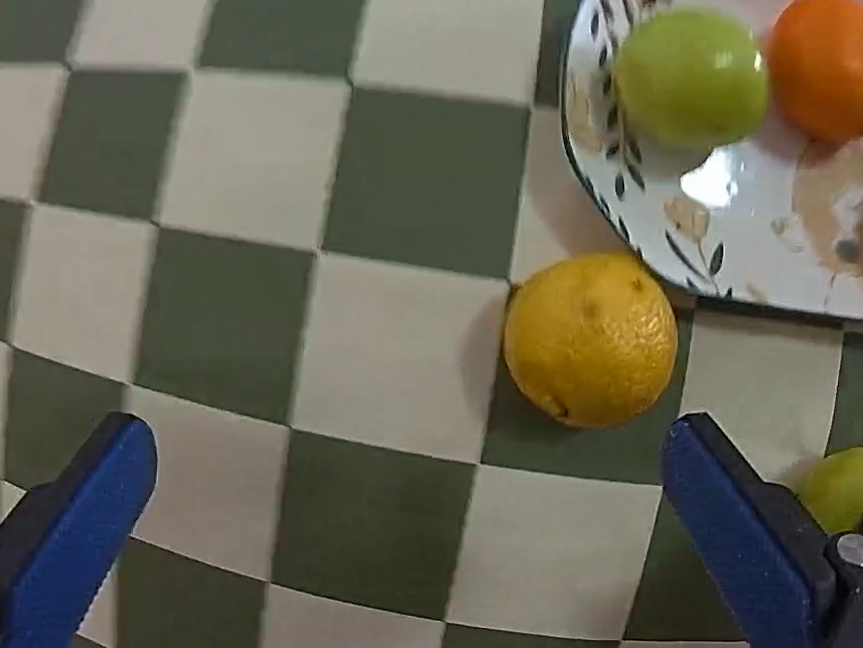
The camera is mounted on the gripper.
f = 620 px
If the photo were flipped upside down, which of the yellow lemon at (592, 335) or the green fruit at (693, 85) would end up nearer the top edge?
Answer: the yellow lemon
Assuming x increases rightward, does the yellow lemon have a smaller x-coordinate than the image's centre pixel?
Answer: no
If the yellow lemon gets towed away from the middle of the image, which side goes first, right or left?
Answer: right
